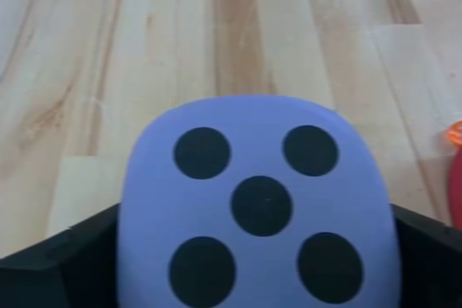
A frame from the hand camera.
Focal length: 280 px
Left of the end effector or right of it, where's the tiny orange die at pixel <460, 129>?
right
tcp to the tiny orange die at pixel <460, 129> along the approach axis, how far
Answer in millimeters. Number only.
73
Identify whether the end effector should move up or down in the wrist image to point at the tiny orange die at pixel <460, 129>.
up
